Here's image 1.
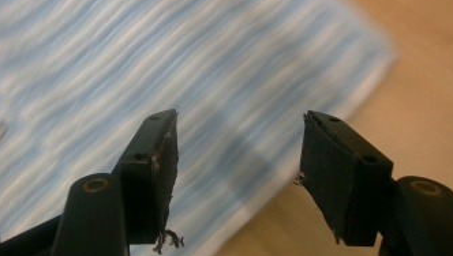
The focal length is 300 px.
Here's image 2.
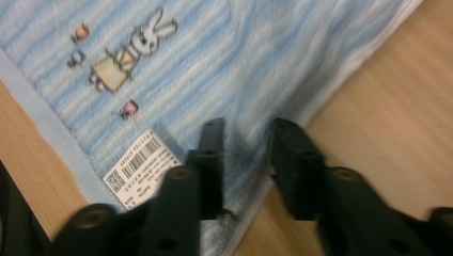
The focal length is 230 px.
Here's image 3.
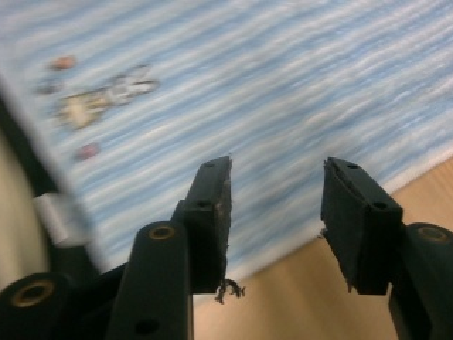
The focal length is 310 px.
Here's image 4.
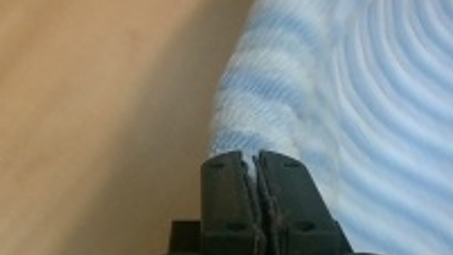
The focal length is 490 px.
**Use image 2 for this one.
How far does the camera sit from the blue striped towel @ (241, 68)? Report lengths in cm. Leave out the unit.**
11.2

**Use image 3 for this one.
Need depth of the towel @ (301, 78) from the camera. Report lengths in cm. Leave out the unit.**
18.7

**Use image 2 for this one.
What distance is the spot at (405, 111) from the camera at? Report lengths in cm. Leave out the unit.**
12.0

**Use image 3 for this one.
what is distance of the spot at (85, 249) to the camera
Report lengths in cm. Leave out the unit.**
17.3

